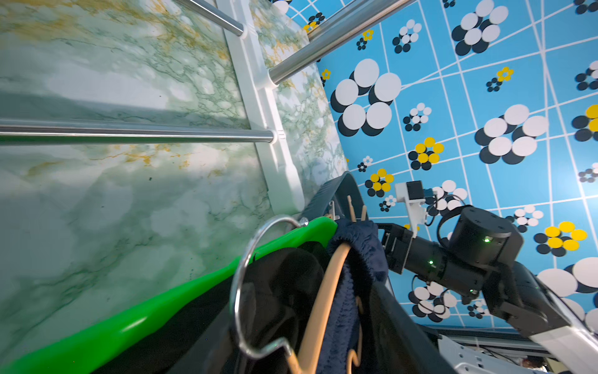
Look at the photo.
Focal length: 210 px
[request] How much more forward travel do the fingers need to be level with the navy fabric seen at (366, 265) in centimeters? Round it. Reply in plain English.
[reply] The navy fabric: 8 centimetres.
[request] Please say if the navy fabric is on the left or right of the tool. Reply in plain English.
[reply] Looks like right.
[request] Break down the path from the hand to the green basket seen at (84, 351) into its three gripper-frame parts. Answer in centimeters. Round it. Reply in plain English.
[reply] I'd say 8 centimetres to the left, 0 centimetres down and 2 centimetres back.
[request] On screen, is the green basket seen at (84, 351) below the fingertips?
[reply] Yes.
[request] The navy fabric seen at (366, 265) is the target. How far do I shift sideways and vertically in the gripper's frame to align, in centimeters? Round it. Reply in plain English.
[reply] The in-plane displacement from the gripper axis to the navy fabric seen at (366, 265) amounts to 5 centimetres to the right and 7 centimetres down.
